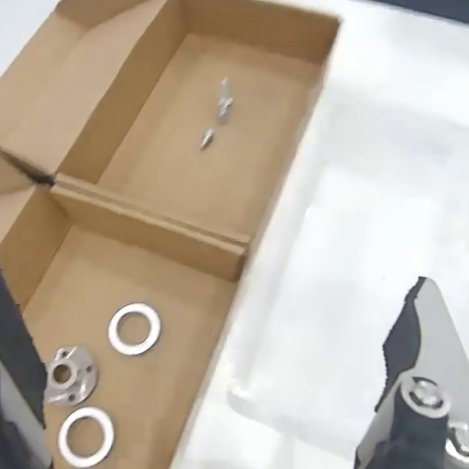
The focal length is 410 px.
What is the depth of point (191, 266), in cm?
43.0
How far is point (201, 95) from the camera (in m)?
0.52
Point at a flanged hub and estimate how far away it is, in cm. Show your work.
Location: (68, 375)
Opposite edges: (68, 406), (76, 347)
Size in the image = √((76 - 68)² + (406 - 347)²) = 60 px
Real size ≈ 5.6 cm
Distance from the camera = focal length · real size / size in the image = 410 · 5.6 / 60 = 38.3 cm
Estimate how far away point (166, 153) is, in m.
0.49
